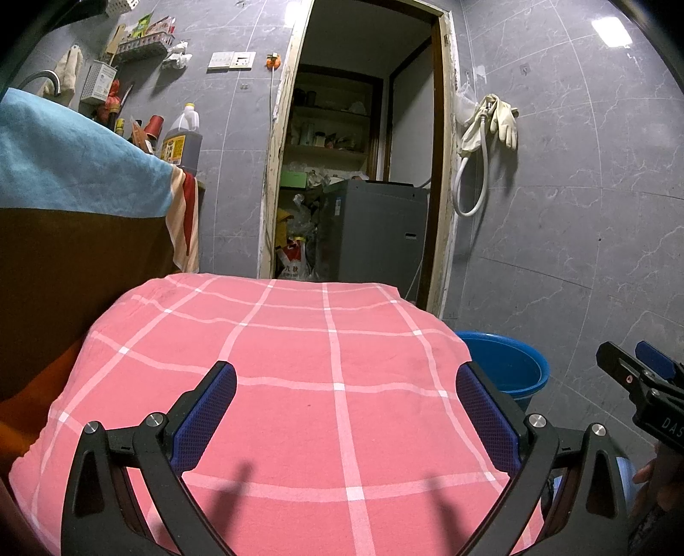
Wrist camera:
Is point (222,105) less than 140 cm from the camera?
yes
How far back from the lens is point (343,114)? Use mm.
Roughly 1943 mm from the viewpoint.
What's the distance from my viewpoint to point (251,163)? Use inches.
Maybe 30.3 in.
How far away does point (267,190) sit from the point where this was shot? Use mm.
813 mm.
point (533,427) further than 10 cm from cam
no
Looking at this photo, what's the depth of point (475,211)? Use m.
Estimated at 0.914 m.
